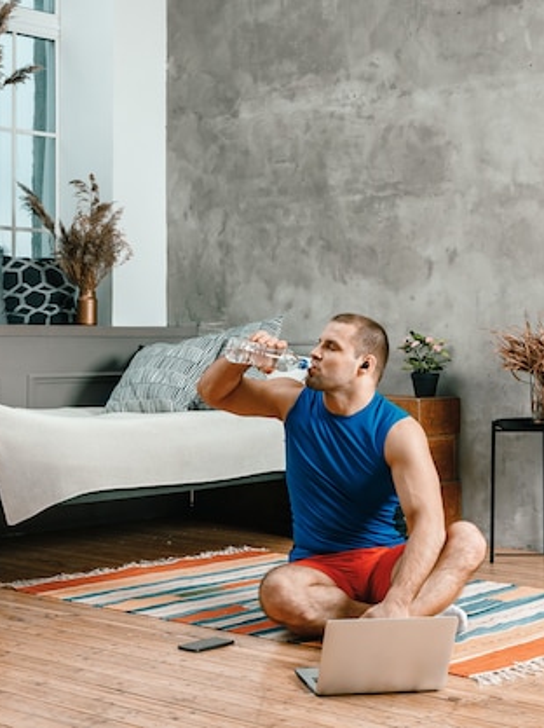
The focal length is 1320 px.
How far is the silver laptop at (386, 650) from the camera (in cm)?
279.3
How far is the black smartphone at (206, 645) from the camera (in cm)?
328.1
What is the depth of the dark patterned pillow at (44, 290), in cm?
589.1
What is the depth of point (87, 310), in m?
5.832
